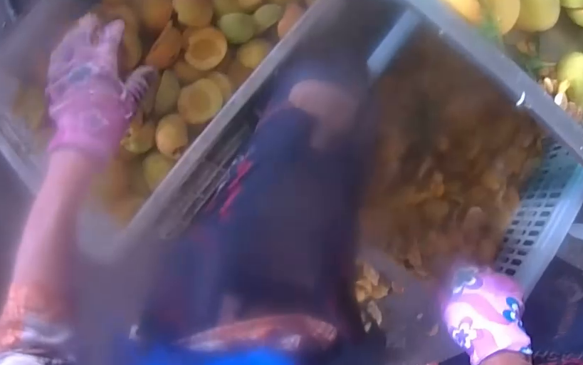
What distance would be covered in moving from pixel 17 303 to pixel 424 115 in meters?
0.611

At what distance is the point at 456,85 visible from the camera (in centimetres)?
69.4

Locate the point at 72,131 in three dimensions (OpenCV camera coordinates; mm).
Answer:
(-209, -39, 377)

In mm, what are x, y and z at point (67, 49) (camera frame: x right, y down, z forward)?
(-239, -126, 400)

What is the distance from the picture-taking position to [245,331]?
1.260 feet

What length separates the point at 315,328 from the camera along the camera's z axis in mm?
398

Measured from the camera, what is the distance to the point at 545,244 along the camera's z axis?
511 millimetres

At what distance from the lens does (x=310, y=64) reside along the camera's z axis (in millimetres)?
519

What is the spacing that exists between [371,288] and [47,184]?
56.1cm

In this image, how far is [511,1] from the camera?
336 mm

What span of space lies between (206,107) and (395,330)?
20.53 inches

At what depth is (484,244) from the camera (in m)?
0.624

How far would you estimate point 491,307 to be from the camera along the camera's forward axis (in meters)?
0.373

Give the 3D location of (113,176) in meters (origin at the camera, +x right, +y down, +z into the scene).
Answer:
(-0.244, 0.000, 0.566)

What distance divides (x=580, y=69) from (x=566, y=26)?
7.8 cm

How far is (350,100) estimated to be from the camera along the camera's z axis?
349 mm

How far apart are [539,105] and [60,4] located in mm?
633
